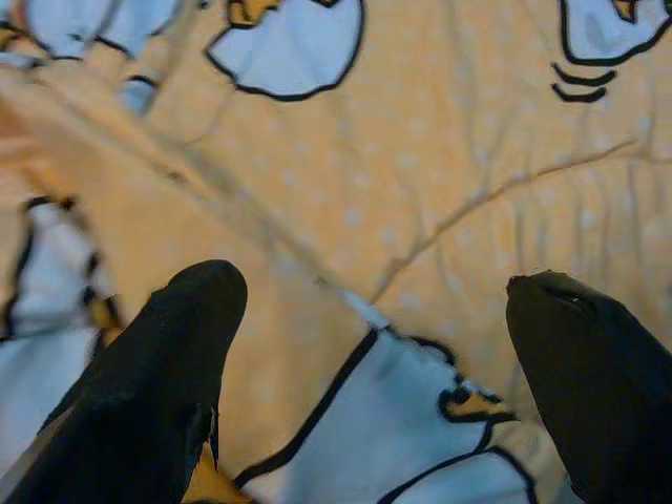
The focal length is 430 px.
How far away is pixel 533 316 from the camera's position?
91mm

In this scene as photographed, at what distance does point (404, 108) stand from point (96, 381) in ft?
0.827

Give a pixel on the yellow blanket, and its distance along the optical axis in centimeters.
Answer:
(420,158), 25.5 centimeters

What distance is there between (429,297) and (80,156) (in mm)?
179

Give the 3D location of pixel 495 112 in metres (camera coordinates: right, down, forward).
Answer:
(0.096, -0.087, 0.264)

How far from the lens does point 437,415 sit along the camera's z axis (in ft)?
0.665

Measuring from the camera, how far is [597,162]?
0.816 feet

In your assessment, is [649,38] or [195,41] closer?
[649,38]

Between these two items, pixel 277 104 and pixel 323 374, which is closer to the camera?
pixel 323 374

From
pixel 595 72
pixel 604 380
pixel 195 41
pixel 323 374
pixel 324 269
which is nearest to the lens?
pixel 604 380

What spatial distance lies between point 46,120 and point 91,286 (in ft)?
0.246

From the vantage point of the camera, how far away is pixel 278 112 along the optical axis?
283 millimetres

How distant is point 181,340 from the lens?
0.068 m

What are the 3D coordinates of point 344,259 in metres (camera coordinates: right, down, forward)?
(0.002, 0.003, 0.234)

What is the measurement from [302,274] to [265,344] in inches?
1.29

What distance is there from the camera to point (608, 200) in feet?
0.800

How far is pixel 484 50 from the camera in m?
0.286

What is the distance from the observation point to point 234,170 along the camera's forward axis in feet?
0.868
